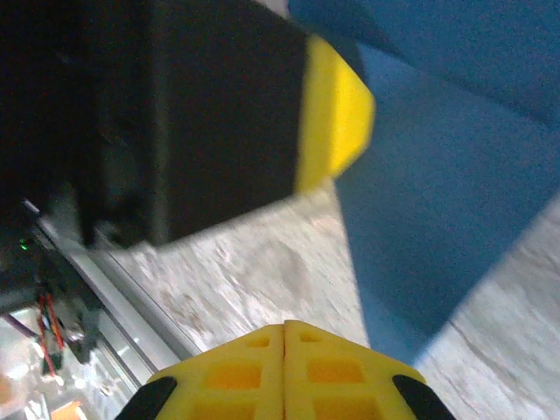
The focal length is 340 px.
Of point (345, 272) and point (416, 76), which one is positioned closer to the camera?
point (416, 76)

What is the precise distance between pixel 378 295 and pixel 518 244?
0.04m

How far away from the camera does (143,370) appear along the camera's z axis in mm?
236

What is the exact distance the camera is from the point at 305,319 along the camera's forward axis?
0.14 meters

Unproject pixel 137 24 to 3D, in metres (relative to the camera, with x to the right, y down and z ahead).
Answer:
(-0.027, -0.035, 0.065)

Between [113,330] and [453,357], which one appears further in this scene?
[113,330]

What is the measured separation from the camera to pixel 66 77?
0.211 feet

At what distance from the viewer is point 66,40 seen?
0.06 m

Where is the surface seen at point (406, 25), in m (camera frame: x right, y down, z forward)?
(0.035, -0.052, 0.095)

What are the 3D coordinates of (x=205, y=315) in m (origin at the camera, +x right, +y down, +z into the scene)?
(-0.040, 0.055, 0.178)

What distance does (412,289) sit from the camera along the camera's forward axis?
10.7cm

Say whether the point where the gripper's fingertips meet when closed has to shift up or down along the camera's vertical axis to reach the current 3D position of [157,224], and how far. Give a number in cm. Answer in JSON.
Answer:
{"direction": "up", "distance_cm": 3.2}

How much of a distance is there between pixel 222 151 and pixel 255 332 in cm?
4.4

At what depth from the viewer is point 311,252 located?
0.422 feet

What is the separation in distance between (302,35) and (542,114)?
0.06 m

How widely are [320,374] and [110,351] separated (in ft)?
0.83

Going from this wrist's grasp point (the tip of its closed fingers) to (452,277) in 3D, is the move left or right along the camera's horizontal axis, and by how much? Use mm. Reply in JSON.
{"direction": "right", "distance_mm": 49}

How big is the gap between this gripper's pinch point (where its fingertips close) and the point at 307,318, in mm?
44

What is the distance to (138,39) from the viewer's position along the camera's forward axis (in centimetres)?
6.6

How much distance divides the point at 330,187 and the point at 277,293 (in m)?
0.05

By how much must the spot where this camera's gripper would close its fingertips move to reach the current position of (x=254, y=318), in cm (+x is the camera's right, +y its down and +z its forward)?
(-1.3, 1.3, 6.1)

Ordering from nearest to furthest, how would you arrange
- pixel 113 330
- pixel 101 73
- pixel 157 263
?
pixel 101 73
pixel 157 263
pixel 113 330

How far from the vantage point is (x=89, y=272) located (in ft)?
0.89

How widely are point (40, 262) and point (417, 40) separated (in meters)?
0.34

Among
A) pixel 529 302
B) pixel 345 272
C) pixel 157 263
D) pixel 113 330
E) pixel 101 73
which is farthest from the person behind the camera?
pixel 113 330

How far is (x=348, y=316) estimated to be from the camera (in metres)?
0.12
